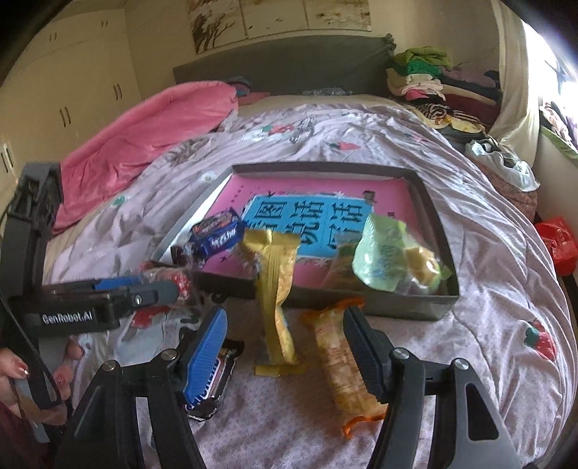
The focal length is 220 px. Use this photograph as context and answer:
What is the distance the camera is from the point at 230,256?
0.24m

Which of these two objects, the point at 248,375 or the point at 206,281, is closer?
the point at 248,375

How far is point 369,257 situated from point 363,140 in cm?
44.8

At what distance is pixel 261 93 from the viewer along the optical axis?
1.58 m

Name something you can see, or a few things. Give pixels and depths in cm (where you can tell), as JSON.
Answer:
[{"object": "orange-ended biscuit packet", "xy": [339, 368], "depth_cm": 12.9}, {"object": "shallow dark cardboard box", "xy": [437, 231], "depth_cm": 19.7}, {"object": "chocolate bar", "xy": [213, 375]}, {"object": "pink quilt", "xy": [144, 137], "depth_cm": 55.2}, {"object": "long yellow snack packet", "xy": [276, 289], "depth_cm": 14.1}]

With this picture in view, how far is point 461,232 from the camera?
214 mm

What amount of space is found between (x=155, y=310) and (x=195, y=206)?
0.15 m

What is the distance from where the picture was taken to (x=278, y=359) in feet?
0.48

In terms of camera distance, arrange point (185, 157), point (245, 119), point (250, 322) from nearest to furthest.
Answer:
point (250, 322), point (185, 157), point (245, 119)

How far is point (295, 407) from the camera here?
0.431ft

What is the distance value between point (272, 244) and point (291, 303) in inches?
2.28

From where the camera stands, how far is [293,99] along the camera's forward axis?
1302 mm

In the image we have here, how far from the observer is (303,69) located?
1.44 meters

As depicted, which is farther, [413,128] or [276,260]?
[413,128]

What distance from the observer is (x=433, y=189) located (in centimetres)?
28.1

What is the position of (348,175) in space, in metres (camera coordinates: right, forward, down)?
(0.094, 0.315, -0.118)

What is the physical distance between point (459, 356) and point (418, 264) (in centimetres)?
8.8

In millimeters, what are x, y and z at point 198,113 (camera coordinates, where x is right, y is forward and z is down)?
(-347, 702, -550)
